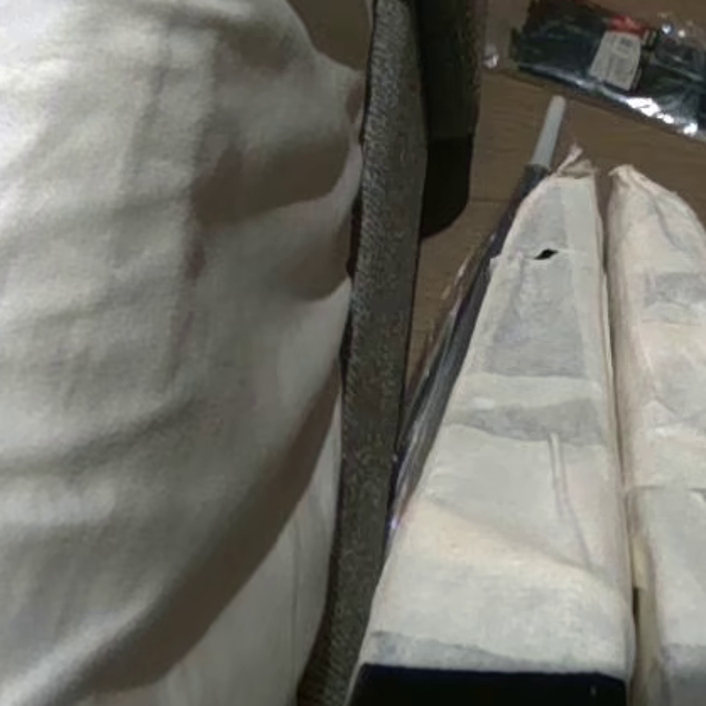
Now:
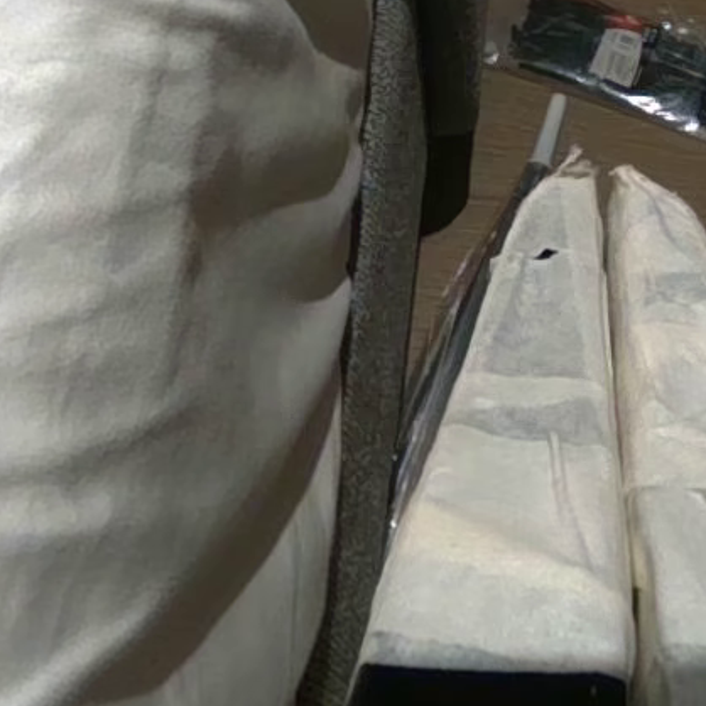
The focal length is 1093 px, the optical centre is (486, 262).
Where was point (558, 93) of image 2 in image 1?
[557, 96]
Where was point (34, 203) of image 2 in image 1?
[39, 198]
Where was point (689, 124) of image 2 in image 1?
[688, 126]
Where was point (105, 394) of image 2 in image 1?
[108, 387]
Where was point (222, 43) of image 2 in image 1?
[223, 41]
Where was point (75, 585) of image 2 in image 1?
[78, 575]
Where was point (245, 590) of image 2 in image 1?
[246, 585]
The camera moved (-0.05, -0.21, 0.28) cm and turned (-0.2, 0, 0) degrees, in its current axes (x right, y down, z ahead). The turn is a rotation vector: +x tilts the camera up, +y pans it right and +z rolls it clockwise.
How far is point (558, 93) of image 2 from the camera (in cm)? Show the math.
In image 1: (557, 96)
Lens distortion: small
Without the rotation = (557, 96) rotated by (0.2, 0, 0) degrees = (557, 92)
Shift in x = 557 - 558 = -1 px, too small to triangulate
Estimated depth ≈ 89.0 cm
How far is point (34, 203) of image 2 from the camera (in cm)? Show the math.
In image 1: (39, 198)
Lens distortion: small
Without the rotation = (39, 198) rotated by (0.2, 0, 0) degrees = (39, 194)
Shift in y = 194 - 203 = -9 px, too small to triangulate
Estimated depth ≈ 21.5 cm
